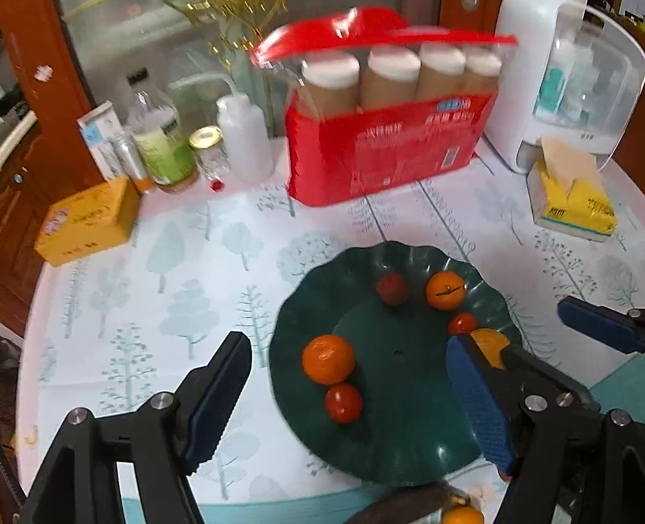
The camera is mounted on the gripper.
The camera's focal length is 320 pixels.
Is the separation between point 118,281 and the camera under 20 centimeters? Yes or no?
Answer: no
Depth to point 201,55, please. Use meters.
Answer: Estimated at 0.409 meters.
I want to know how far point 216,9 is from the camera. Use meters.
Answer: Roughly 0.346 meters from the viewpoint.
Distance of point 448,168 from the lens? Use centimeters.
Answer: It's 43.2 centimeters away.
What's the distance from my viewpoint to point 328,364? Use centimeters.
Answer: Roughly 26.0 centimeters.
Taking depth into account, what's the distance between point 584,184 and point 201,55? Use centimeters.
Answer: Approximately 60.8 centimeters.
